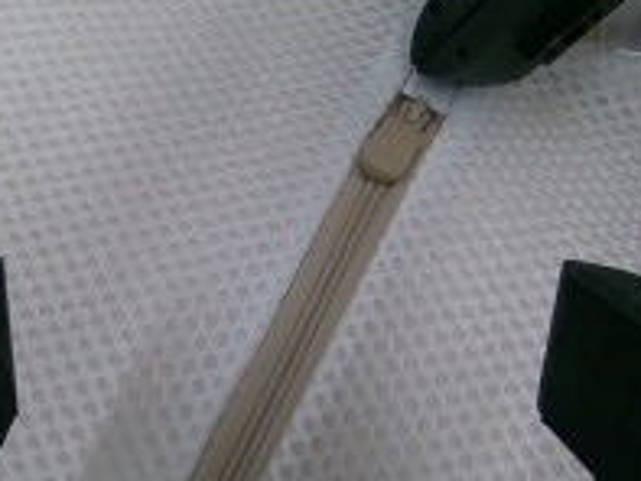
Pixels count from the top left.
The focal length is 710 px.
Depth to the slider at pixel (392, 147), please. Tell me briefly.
From the viewpoint of this photo, the slider at pixel (392, 147) is 6.5 inches away.
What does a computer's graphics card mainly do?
Renders images for display
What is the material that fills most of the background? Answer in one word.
Mesh
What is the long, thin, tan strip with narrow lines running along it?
It looks like a zipper.
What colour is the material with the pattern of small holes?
The material with small holes is white or pale grey.
